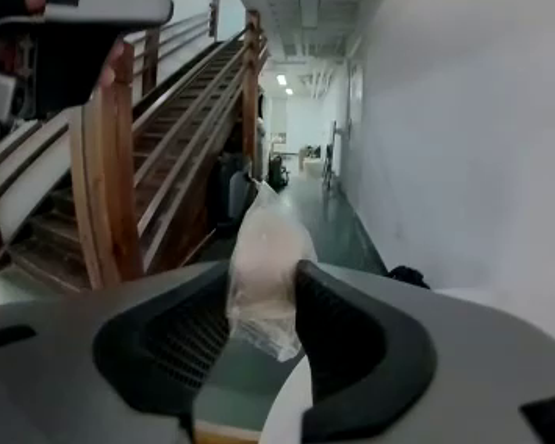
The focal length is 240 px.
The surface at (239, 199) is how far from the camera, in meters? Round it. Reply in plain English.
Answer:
In camera coordinates, the surface at (239, 199) has a depth of 2.2m.
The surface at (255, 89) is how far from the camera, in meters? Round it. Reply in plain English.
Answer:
In camera coordinates, the surface at (255, 89) has a depth of 2.4m.
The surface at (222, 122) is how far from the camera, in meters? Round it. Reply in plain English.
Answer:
In camera coordinates, the surface at (222, 122) has a depth of 2.0m.
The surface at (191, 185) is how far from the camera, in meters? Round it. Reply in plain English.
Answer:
In camera coordinates, the surface at (191, 185) has a depth of 1.6m.
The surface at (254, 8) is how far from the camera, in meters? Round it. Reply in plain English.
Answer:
In camera coordinates, the surface at (254, 8) has a depth of 1.9m.
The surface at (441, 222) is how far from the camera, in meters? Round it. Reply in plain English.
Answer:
In camera coordinates, the surface at (441, 222) has a depth of 0.9m.
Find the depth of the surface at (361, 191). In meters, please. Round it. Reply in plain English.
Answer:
The camera sees the surface at (361, 191) at a depth of 2.4m.
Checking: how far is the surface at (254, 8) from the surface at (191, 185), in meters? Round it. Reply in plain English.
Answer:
The distance from the surface at (254, 8) to the surface at (191, 185) is 2.2m.
